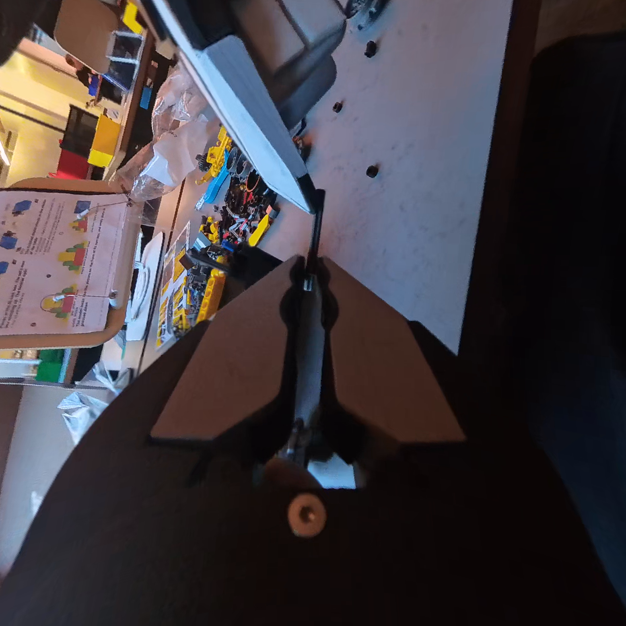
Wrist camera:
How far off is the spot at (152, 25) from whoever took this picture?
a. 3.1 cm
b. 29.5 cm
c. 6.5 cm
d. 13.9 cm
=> d
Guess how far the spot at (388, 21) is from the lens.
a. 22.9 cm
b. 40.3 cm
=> a
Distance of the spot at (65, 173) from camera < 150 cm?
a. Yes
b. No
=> b
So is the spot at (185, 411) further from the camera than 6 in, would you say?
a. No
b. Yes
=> a
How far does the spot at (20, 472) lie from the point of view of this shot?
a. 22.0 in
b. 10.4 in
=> a
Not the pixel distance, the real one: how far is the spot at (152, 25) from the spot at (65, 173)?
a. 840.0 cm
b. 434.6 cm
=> b
